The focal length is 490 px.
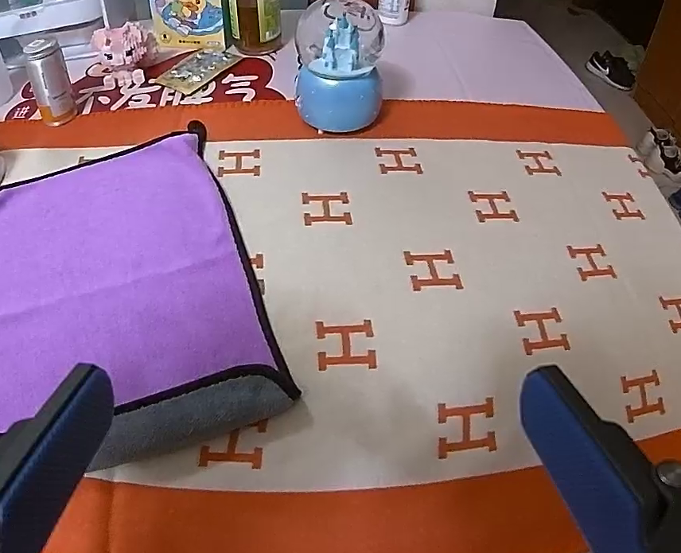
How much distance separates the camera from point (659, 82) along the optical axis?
1777 millimetres

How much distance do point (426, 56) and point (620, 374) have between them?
526 millimetres

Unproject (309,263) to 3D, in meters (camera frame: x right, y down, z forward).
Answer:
(-0.028, -0.011, 0.440)

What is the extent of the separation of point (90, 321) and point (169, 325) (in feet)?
0.245

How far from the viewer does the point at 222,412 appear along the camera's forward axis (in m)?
0.334

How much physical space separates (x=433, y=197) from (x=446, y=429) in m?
0.244

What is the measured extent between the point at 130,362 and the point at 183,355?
0.149 ft

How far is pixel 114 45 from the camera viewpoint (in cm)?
55.5

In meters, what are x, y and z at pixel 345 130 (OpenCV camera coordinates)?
(0.007, -0.167, 0.539)

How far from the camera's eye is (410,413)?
363mm

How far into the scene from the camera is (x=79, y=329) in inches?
14.86

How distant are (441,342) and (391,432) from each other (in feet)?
0.295

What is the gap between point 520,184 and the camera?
1.697 feet

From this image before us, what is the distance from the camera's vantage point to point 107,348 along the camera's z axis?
37.1 centimetres

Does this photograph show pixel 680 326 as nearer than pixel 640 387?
No

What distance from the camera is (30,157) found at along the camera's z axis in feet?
1.654

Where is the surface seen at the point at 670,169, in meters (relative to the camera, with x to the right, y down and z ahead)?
(1.394, -0.405, 1.670)

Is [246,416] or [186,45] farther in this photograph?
[186,45]

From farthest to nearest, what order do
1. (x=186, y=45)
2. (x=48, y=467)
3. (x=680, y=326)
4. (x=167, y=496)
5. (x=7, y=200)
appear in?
1. (x=186, y=45)
2. (x=7, y=200)
3. (x=680, y=326)
4. (x=167, y=496)
5. (x=48, y=467)

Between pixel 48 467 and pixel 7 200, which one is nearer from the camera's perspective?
pixel 48 467

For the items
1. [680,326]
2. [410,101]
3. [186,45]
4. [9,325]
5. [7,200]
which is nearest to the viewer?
[9,325]

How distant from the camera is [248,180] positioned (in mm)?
499

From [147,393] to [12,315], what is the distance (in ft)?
0.534
